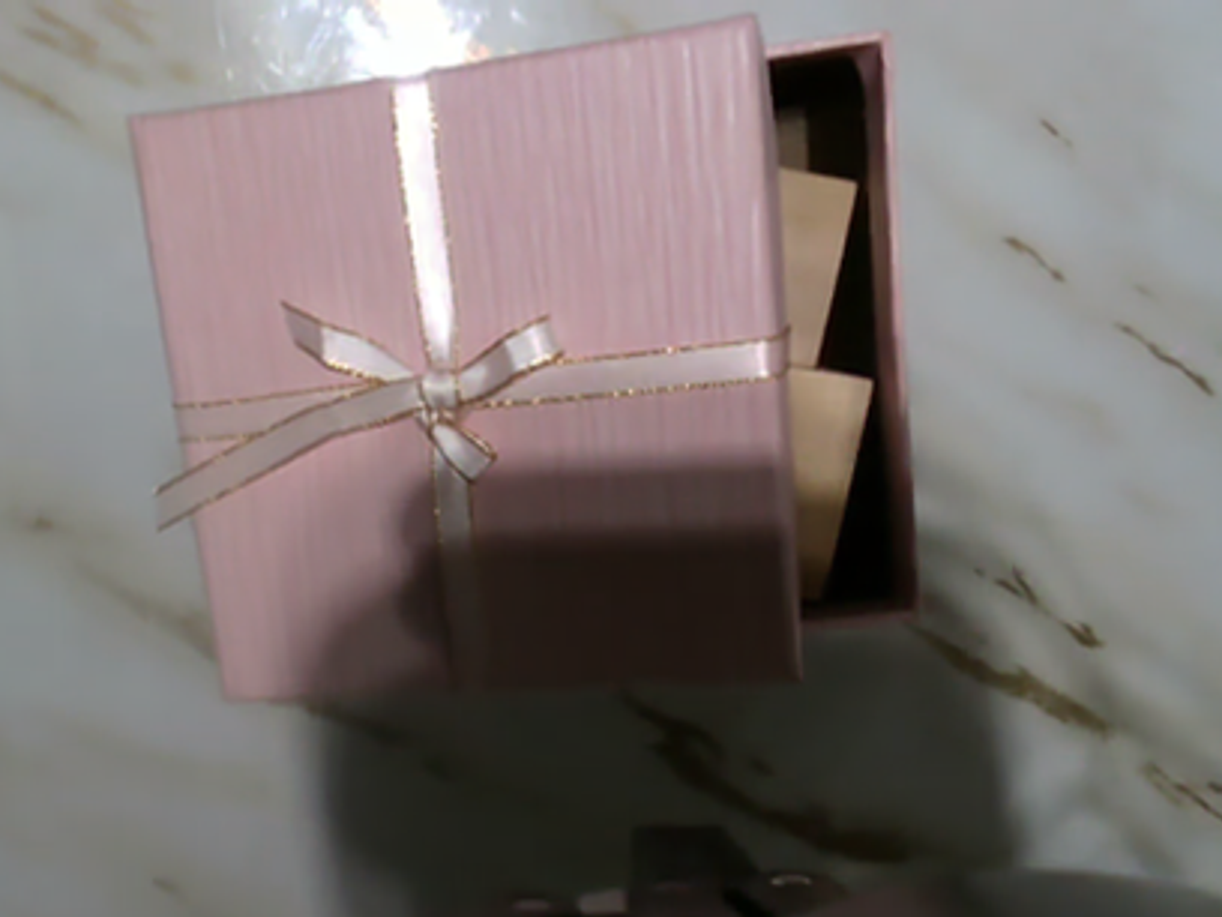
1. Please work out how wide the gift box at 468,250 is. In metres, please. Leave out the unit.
0.149
